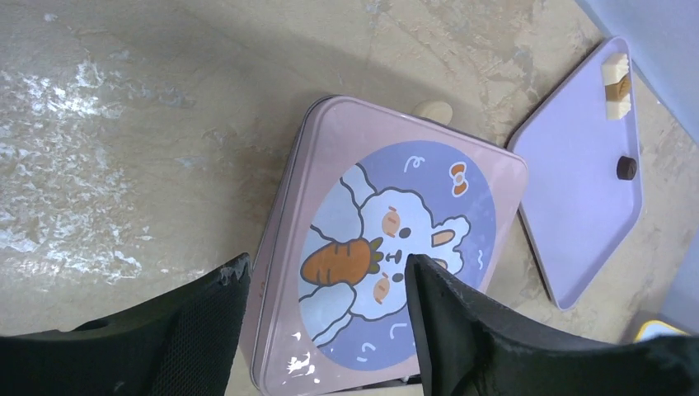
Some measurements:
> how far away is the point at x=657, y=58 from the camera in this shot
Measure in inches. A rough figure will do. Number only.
17
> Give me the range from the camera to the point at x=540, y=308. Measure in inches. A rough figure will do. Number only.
19
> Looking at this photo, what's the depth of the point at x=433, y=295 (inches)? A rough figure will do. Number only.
4
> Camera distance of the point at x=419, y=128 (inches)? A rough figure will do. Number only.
9
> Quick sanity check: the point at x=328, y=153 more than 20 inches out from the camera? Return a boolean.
false
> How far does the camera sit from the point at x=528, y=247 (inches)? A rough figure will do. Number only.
17
